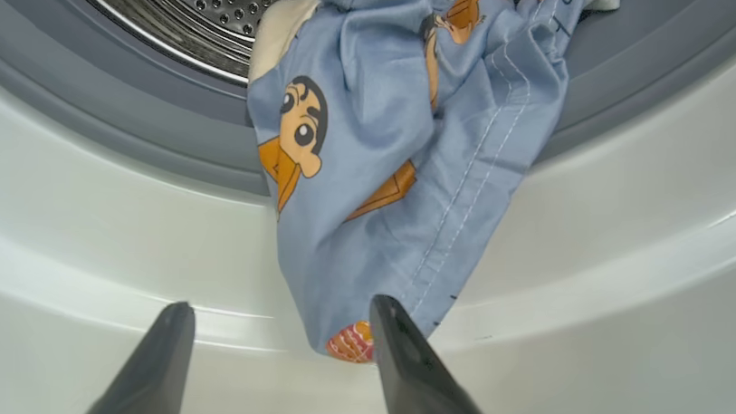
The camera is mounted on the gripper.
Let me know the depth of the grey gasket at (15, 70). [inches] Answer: ~5.2 in.
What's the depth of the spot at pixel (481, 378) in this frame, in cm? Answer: ~24.2 cm.
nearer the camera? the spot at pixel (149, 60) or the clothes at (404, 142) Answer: The clothes at (404, 142).
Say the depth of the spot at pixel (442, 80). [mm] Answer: ~164 mm.
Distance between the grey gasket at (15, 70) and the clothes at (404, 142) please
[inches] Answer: ~5.2 in.
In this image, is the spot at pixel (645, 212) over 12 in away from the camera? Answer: No.
